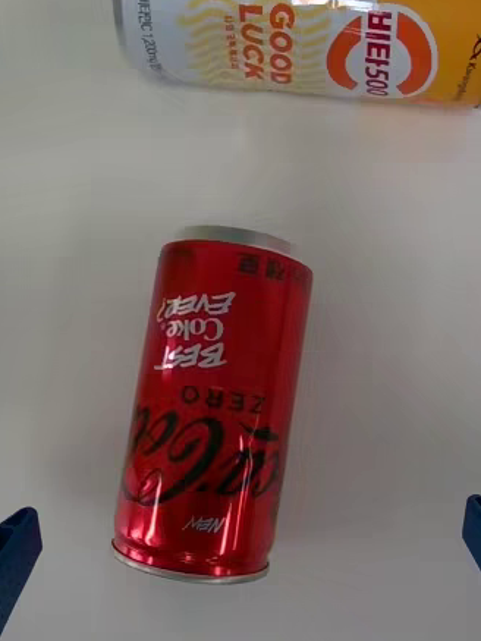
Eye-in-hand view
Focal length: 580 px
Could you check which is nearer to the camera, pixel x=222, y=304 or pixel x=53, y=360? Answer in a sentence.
Pixel x=222, y=304 is closer.
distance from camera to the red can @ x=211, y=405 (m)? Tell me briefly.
Maybe 0.17 m.
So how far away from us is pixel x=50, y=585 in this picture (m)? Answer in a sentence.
The depth is 0.21 m.
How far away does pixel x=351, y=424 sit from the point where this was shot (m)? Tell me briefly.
0.21 m or so.
